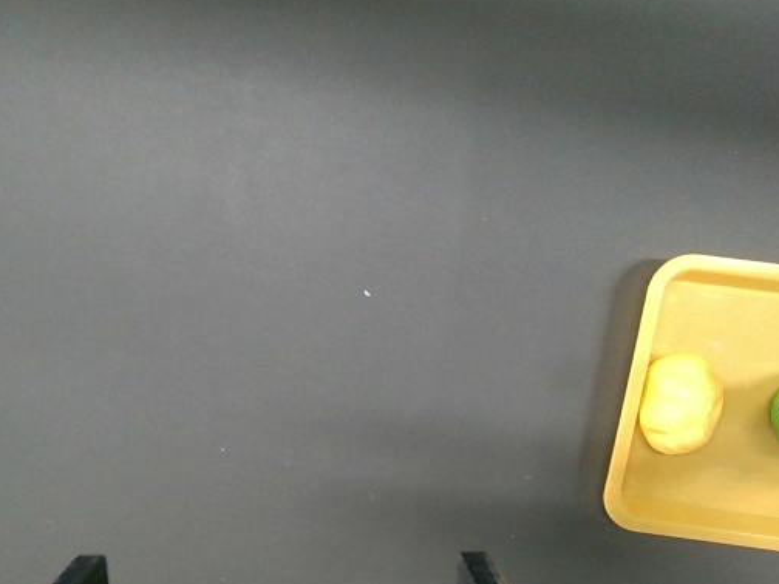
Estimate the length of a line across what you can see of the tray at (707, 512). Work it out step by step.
Actual span ≈ 26.4 cm
Edge pixels: (705, 541), (738, 259)
Span in the image = √((738 − 705)² + (541 − 259)²) = 284 px
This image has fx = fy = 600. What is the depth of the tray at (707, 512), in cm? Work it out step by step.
Distance = focal length × actual span / span in the image = 600 × 26.4 / 284 = 55.8 cm
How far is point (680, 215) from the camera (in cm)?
54.5
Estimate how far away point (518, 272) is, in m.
0.56
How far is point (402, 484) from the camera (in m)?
0.60
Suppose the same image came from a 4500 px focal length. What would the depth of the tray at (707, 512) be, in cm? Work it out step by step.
Distance = focal length × actual span / span in the image = 4500 × 26.4 / 284 = 418.3 cm
